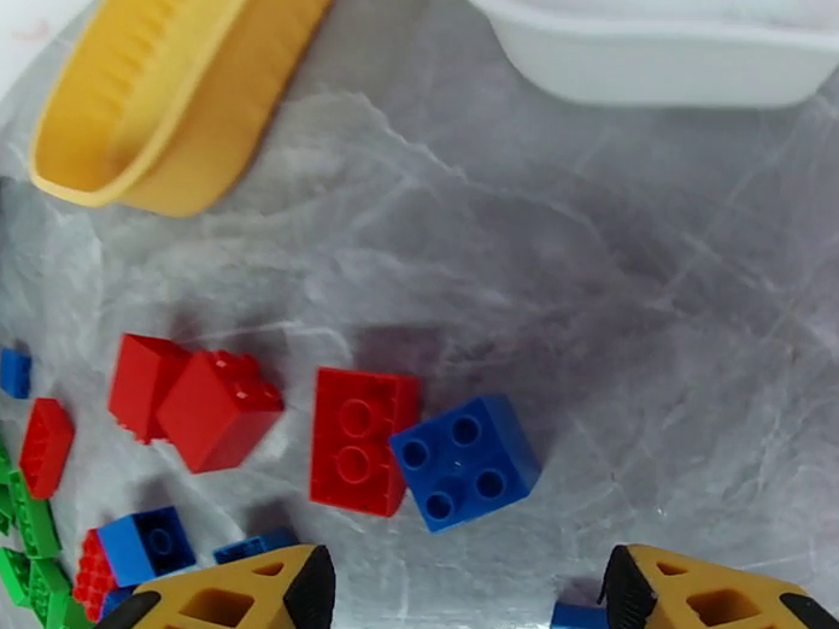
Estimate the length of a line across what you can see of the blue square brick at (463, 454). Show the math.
True size ≈ 3.1 cm
Edge pixels: (445, 412), (490, 513)
Size in pixels = √((490 - 445)² + (513 - 412)²) = 111 px
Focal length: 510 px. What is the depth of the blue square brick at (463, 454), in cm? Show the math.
Distance = focal length × true size / size in pixels = 510 × 3.1 / 111 = 14.2 cm
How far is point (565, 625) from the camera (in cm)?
14.2
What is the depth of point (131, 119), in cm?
24.8
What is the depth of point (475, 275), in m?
0.184
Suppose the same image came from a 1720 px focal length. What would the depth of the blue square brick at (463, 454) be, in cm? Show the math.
Distance = focal length × true size / size in pixels = 1720 × 3.1 / 111 = 48.0 cm
